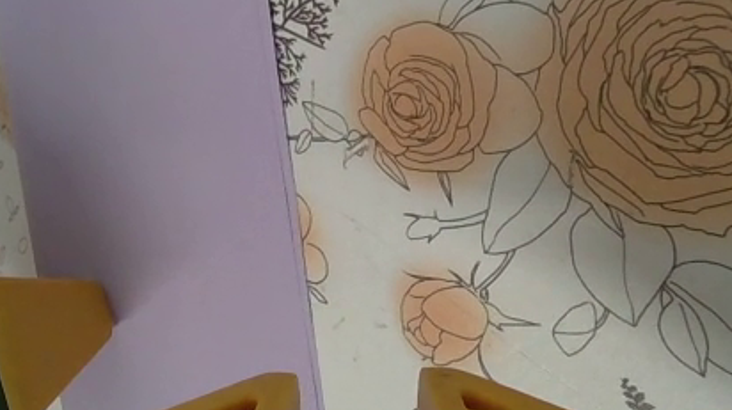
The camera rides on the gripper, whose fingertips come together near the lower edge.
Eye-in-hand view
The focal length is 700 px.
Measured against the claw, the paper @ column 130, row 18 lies left.
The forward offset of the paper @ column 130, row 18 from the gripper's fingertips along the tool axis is 0.095 m.
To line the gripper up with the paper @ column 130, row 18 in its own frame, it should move 0.054 m to the left and 0.027 m up.
